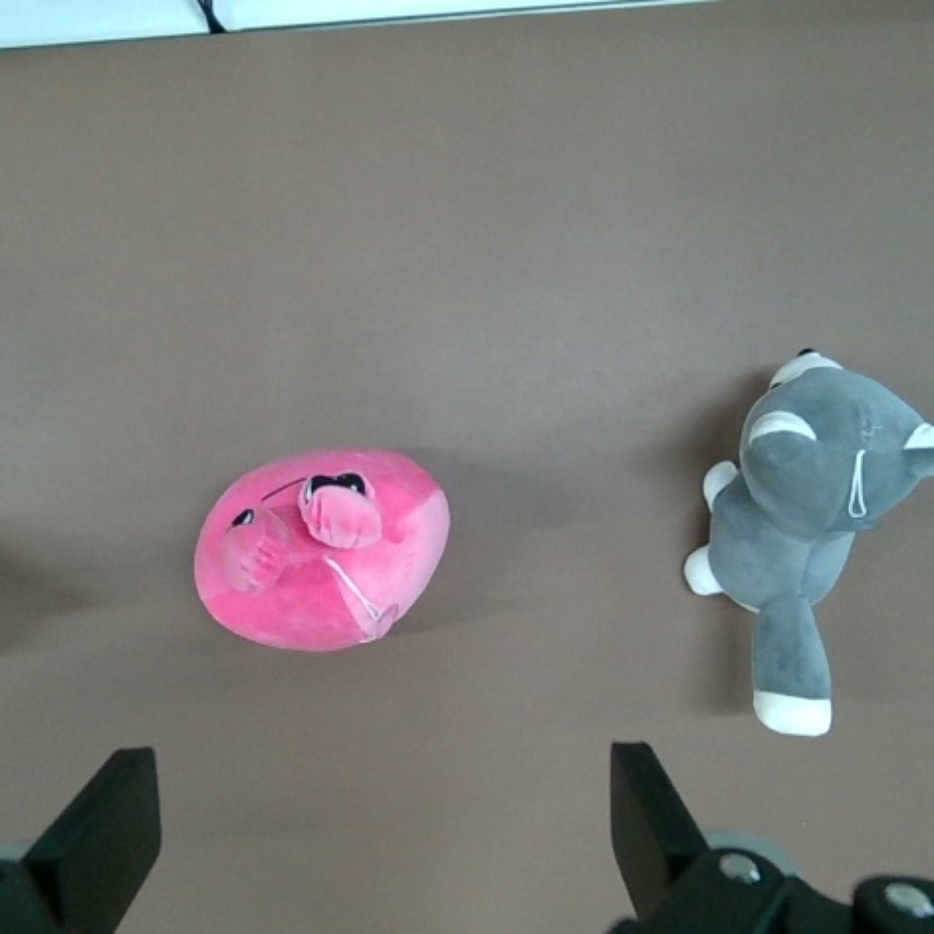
Question: Hey, how wide's the pink toy near column 320, row 550? Reply in plain English.
Answer: The pink toy near column 320, row 550 measures 17.9 cm across.

Question: Camera-to-pink toy near column 320, row 550 range? Reply in plain English.
Answer: The depth at the pink toy near column 320, row 550 is 49.2 cm.

